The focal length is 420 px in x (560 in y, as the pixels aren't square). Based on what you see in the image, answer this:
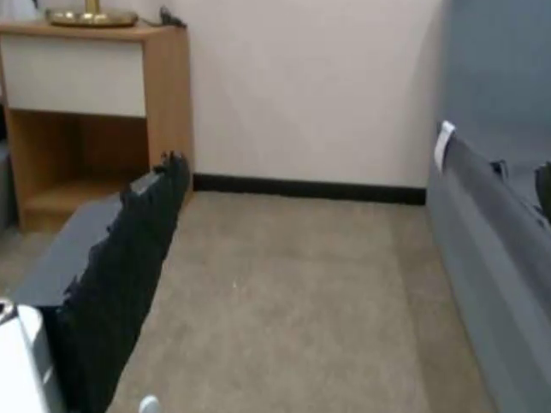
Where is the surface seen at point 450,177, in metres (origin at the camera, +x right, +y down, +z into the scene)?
(0.430, -0.053, 0.975)

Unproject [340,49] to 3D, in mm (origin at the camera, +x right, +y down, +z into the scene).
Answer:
(219, -391, 1340)

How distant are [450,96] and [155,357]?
37.02 inches

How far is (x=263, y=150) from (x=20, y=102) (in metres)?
0.700

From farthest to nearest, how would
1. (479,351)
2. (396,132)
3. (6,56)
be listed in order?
1. (396,132)
2. (6,56)
3. (479,351)

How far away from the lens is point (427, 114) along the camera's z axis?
4.426 ft

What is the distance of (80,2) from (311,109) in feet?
2.629

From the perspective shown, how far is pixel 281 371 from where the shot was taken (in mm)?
836

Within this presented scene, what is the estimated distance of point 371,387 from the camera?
2.601 ft

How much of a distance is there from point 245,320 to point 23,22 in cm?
84.0

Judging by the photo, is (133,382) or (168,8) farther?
(168,8)

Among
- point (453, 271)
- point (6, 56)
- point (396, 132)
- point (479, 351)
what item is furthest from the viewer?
point (396, 132)

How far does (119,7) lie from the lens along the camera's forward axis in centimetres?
141.8

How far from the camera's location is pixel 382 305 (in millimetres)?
995

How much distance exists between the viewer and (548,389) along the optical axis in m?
0.497

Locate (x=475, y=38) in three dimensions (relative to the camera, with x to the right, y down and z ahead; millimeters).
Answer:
(584, -369, 1132)

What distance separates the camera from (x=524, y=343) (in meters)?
0.562

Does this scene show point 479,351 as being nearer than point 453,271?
Yes

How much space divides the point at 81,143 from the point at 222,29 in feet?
1.858

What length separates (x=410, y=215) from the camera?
1.377m

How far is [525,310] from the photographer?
566 mm

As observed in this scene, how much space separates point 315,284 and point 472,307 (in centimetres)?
39.5

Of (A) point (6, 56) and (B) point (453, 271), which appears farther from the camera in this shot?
(A) point (6, 56)
